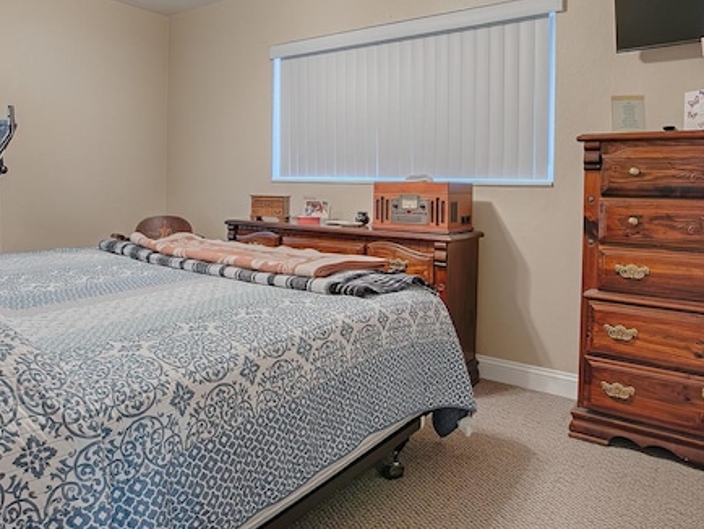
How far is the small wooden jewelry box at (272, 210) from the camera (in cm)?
375.6
